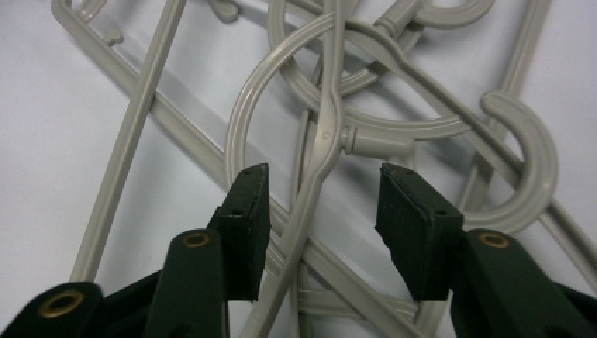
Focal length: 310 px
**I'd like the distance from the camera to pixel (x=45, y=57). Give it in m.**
0.191 metres

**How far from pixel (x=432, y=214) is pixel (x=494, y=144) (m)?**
0.085 metres

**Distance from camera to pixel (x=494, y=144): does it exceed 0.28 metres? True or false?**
false

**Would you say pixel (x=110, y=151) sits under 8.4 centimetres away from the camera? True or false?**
false

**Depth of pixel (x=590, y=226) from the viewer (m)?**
0.141 metres

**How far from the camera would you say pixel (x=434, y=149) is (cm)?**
15.6 centimetres

